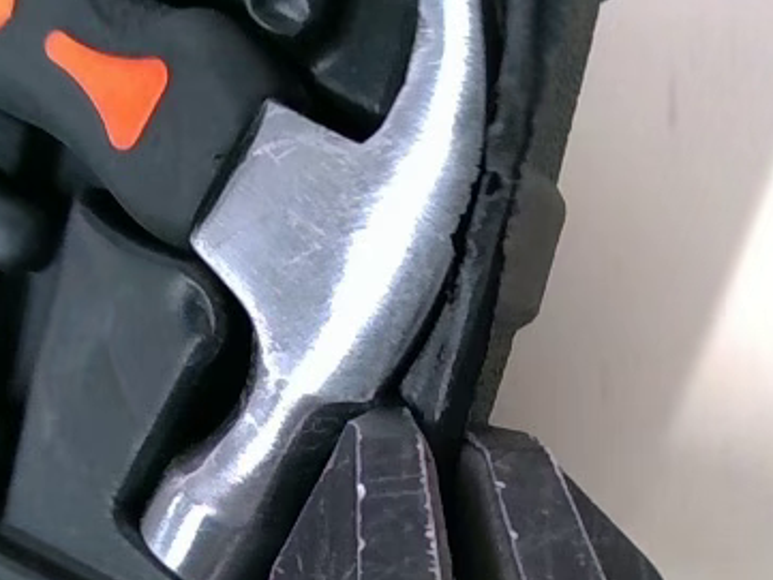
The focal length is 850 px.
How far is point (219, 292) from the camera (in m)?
0.11
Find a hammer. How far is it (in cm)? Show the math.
Pixel: (317, 251)
Edge pixels: (226, 187), (433, 305)
Apparent size = sqrt((433 - 226)**2 + (305 - 187)**2) = 238 px
Actual size ~ 3.0 cm
Depth = focal length * actual size / apparent size = 850 * 3.0 / 238 = 10.7 cm
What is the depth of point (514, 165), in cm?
9.5
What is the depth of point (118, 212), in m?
0.12
